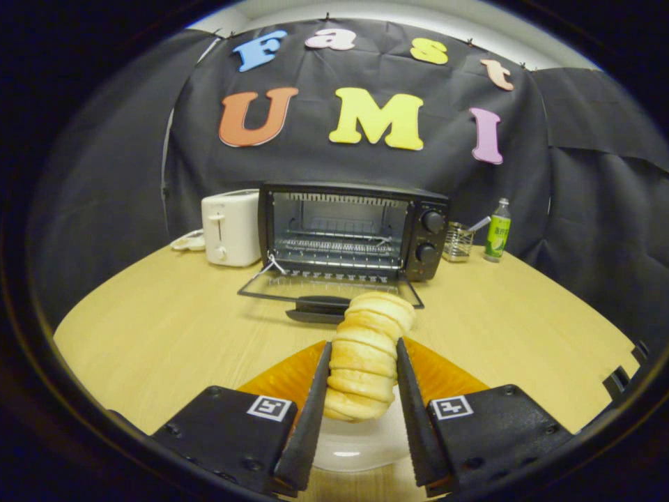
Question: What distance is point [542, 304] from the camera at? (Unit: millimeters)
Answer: 318mm

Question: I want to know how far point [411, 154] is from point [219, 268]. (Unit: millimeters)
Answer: 733mm

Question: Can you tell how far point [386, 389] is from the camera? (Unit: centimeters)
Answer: 10.0cm

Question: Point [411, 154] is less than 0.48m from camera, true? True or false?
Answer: False

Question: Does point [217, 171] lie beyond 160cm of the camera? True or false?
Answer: False

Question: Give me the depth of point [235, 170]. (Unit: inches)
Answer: 28.7in

